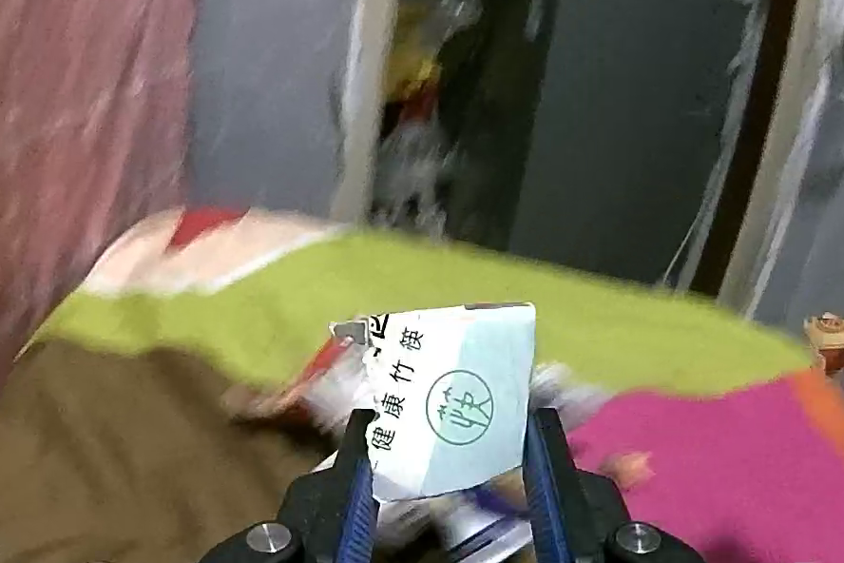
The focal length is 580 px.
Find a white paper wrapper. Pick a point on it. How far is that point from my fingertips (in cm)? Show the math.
Where the fingertips would meet: pixel (447, 431), depth ≈ 13.1 cm
White paper wrapper: pixel (447, 374), depth ≈ 11.0 cm
Forward = object depth - fingertip depth = 11.0 - 13.1 = -2.1 cm
Right of the fingertips ≈ 0.0 cm
Down from the fingertips ≈ -1.7 cm
Distance = sqrt(forward^2 + right^2 + down^2) = sqrt((-2.1)^2 + 0.0^2 + (-1.7)^2) = 2.7 cm
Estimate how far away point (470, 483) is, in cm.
10.8
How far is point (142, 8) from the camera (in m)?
0.42
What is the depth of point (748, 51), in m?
1.12
